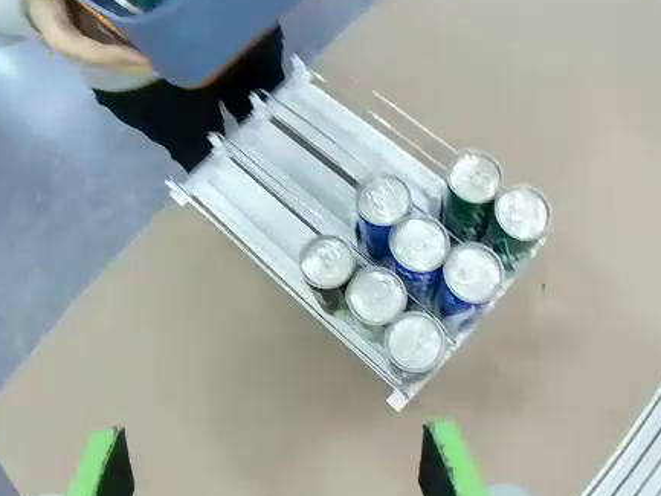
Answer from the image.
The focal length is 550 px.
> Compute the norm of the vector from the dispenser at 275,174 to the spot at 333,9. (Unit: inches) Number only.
57.2
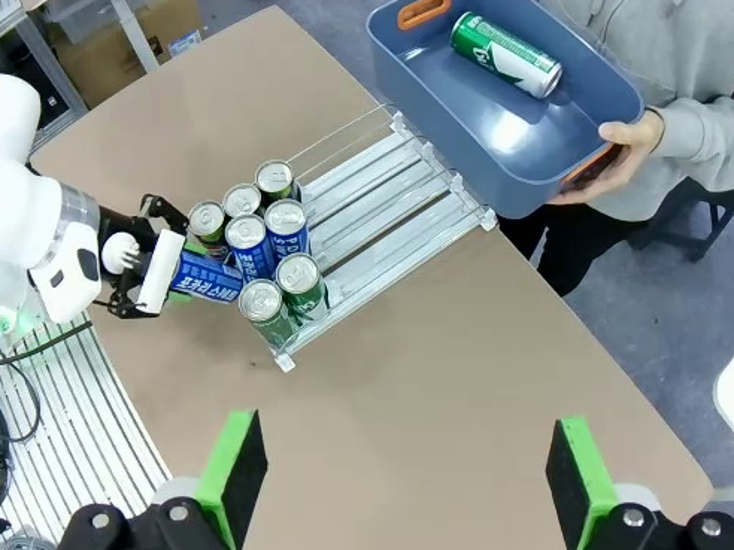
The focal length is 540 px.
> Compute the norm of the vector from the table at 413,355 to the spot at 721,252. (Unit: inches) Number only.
63.8
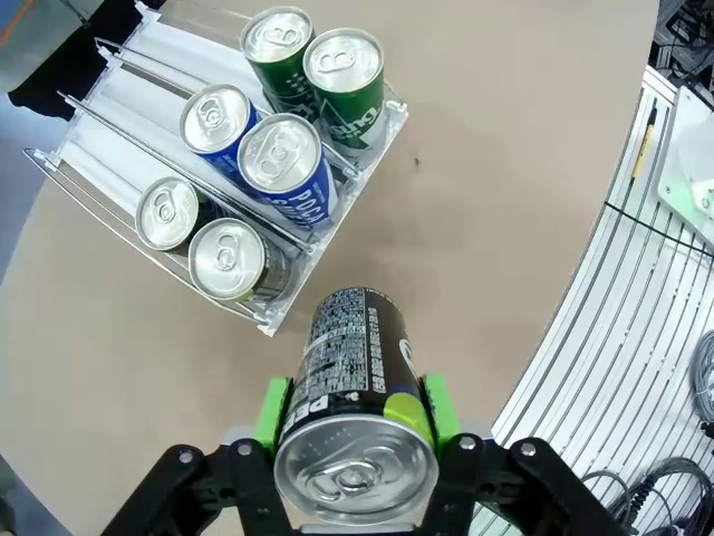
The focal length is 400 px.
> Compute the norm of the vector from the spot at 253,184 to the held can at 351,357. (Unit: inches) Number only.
5.6
